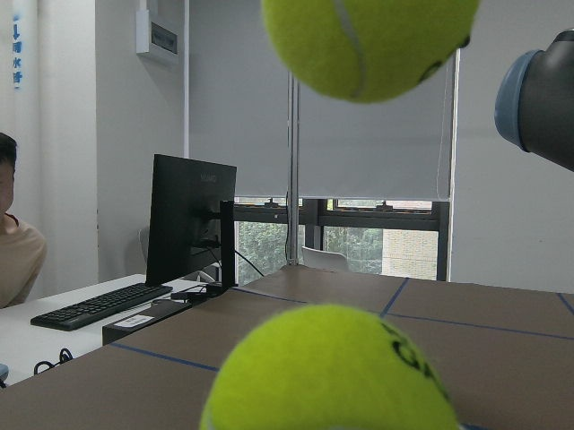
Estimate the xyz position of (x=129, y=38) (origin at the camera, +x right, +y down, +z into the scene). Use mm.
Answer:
(-893, -1015, 2357)

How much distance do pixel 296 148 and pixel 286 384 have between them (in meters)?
1.315

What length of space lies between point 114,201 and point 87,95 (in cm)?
57.0

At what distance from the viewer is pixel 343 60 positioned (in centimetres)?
12.9

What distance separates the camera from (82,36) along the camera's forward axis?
214.6 centimetres

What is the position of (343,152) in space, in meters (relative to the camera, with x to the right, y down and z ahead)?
(0.346, -0.390, 2.529)

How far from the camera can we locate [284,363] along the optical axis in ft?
0.325

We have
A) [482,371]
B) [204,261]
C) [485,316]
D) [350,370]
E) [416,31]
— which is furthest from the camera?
[204,261]

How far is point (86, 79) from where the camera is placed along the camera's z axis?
85.05 inches

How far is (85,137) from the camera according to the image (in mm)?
2190

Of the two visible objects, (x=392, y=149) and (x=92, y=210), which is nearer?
(x=92, y=210)

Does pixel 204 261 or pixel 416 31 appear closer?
pixel 416 31

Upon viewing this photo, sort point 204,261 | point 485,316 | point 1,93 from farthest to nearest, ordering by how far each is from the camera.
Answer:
point 1,93 > point 204,261 > point 485,316

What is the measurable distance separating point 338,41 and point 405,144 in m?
2.404

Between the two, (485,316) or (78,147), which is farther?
(78,147)

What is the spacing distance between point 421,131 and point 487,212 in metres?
0.578

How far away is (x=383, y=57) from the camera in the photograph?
0.127 m

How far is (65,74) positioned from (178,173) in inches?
62.62

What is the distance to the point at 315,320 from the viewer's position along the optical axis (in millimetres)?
110

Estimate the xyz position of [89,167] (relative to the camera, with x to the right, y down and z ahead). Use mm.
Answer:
(-1044, -263, 2196)

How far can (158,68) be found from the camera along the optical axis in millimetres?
2592

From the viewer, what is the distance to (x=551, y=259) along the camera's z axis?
2140mm

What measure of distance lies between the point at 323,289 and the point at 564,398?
2.021 ft
